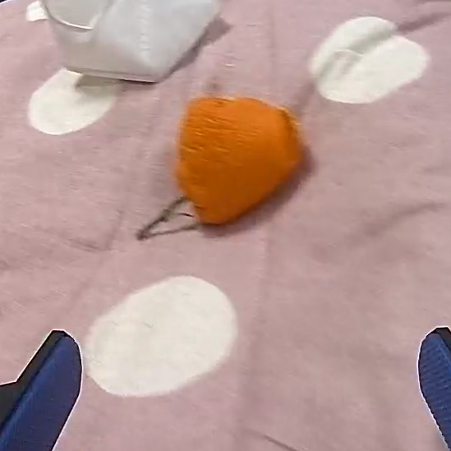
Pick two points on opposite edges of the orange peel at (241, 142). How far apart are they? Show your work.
Physical size ≈ 6.0 cm
Edge pixels: (240, 217), (243, 97)
Size in the image = √((243 - 240)² + (217 - 97)²) = 120 px
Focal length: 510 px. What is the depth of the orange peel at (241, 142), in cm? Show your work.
Distance from the camera = focal length · physical size / size in the image = 510 · 6.0 / 120 = 25.5 cm
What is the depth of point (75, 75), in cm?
33.1
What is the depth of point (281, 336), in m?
0.191
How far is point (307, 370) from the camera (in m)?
0.168
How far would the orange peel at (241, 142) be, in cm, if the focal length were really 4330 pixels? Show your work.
Distance from the camera = focal length · physical size / size in the image = 4330 · 6.0 / 120 = 216.5 cm
